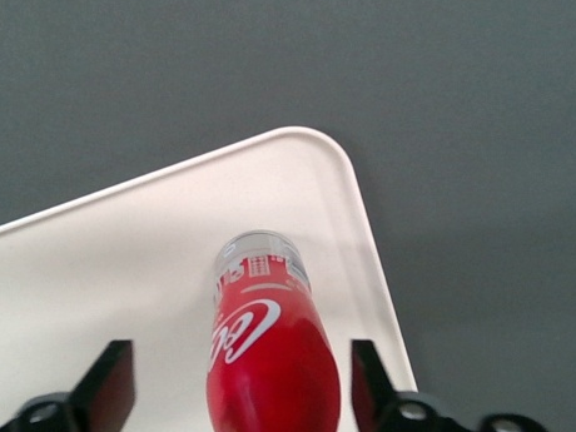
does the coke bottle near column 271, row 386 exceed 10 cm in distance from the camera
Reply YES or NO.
YES
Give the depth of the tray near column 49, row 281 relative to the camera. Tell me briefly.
It's about 27.1 cm away.
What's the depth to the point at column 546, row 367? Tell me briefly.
The camera is 33.8 cm from the point at column 546, row 367.
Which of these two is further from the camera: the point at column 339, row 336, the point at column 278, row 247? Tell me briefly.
The point at column 339, row 336, I'd say.
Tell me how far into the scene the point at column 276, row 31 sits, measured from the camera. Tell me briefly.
It's 24.8 cm away.
